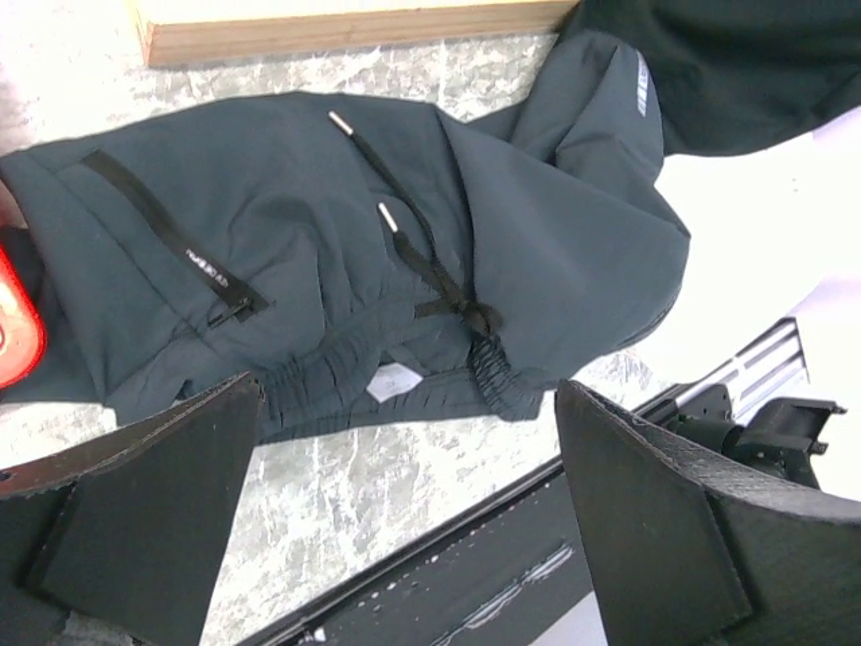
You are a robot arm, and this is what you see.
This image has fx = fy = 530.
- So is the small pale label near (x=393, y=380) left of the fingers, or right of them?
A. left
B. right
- A. left
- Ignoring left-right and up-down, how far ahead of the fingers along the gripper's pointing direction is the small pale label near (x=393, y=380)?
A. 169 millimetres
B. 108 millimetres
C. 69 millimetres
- B. 108 millimetres
